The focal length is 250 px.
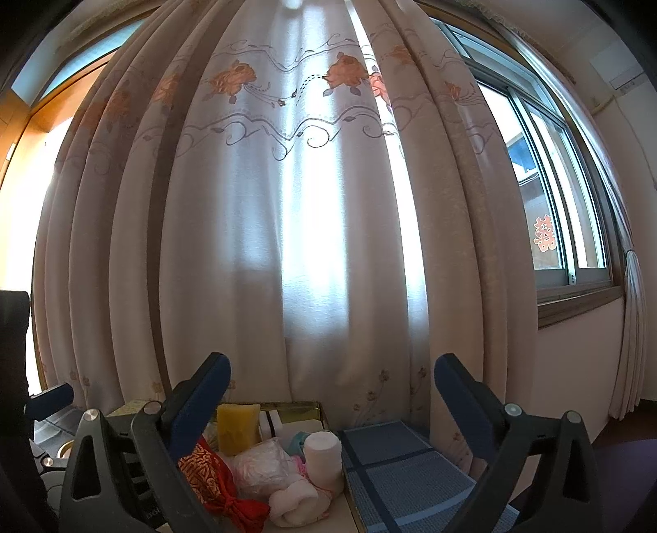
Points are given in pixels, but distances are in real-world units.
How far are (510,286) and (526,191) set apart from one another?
3.522 feet

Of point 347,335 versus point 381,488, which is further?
point 347,335

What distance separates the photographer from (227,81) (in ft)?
1.104

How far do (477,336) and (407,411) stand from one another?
0.205m

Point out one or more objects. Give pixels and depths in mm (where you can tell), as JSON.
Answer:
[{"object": "window", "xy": [566, 197]}, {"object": "clear bag", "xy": [263, 468]}, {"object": "pouch", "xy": [209, 475], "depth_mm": 146}, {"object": "tray", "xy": [316, 408], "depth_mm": 363}]

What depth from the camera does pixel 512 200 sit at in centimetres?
32.7

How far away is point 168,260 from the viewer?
0.322m

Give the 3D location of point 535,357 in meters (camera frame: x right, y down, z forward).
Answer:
(0.324, 0.120, 0.291)

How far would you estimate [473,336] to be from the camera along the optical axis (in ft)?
0.838

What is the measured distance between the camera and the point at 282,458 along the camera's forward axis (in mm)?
188

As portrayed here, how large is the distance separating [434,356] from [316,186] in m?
0.302

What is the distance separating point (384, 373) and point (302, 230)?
25.0cm

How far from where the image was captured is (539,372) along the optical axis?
453 mm

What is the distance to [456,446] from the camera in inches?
9.67

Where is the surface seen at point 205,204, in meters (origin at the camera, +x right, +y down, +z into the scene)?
(-0.189, -0.117, 0.332)

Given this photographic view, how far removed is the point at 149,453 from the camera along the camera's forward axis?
0.136 feet

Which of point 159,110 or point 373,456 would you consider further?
point 159,110

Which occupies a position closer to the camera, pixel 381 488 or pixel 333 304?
pixel 381 488
